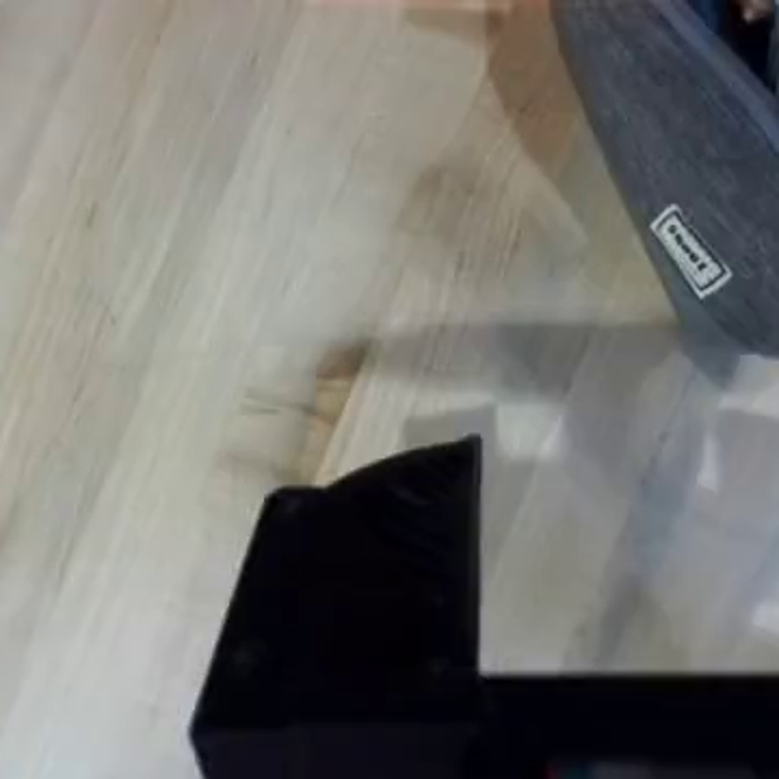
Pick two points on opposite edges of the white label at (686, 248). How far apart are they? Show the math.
Real size ≈ 3.8 cm
Endpoints: (659, 214), (718, 289)
Size in the image = √((718 - 659)² + (289 - 214)²) = 95 px
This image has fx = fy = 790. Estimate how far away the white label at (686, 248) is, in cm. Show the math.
Distance = focal length × real size / size in the image = 790 × 3.8 / 95 = 31.6 cm
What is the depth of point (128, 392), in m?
0.37
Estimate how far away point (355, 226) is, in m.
0.36
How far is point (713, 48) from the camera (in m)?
0.26
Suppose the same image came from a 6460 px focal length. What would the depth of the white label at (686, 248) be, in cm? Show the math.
Distance = focal length × real size / size in the image = 6460 × 3.8 / 95 = 258.4 cm
